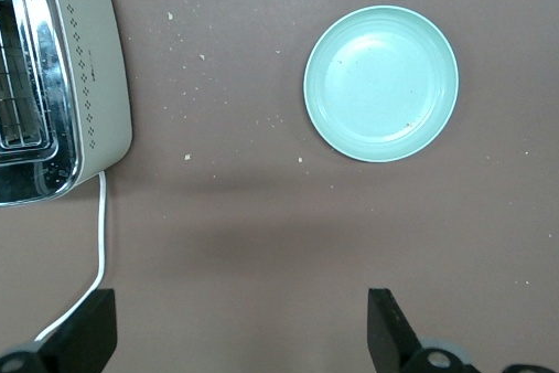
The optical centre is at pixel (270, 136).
Input: With axes x right, y down, z forward, give the vector in inches that goes from the camera to the toaster.
Output: -8.0, -3.8, 14.6
